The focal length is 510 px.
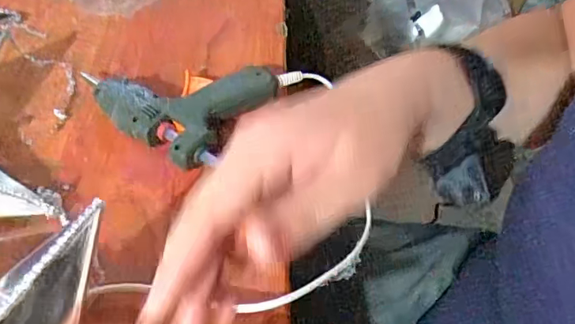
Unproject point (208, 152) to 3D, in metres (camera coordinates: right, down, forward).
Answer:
(-0.057, -0.007, 0.366)

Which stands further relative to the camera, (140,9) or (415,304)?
(140,9)

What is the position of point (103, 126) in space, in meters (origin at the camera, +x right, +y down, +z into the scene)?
(-0.144, -0.028, 0.399)

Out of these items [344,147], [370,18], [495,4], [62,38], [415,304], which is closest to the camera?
[344,147]

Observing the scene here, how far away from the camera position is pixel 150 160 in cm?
37.8

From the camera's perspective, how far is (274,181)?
0.680 ft

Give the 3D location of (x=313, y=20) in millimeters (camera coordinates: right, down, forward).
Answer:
(52, -280, 1008)

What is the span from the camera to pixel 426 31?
1.124 meters

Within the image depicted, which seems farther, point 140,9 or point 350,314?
point 140,9

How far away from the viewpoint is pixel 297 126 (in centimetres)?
22.7

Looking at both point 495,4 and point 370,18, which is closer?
point 370,18

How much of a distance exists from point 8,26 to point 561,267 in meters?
0.504

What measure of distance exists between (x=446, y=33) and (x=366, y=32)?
207mm

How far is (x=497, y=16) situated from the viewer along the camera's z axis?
1.191 m

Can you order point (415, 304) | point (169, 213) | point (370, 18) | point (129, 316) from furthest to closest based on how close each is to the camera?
point (370, 18) → point (415, 304) → point (169, 213) → point (129, 316)

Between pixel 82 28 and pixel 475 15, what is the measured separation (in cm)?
93.8

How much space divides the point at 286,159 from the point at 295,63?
923mm

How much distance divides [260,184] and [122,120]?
21.4 cm

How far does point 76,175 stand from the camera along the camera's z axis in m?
0.374

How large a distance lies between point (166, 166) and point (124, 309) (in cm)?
10.4

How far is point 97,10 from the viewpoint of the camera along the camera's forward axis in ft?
1.624

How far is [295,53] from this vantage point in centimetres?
108.1

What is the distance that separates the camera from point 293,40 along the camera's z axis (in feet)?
3.436
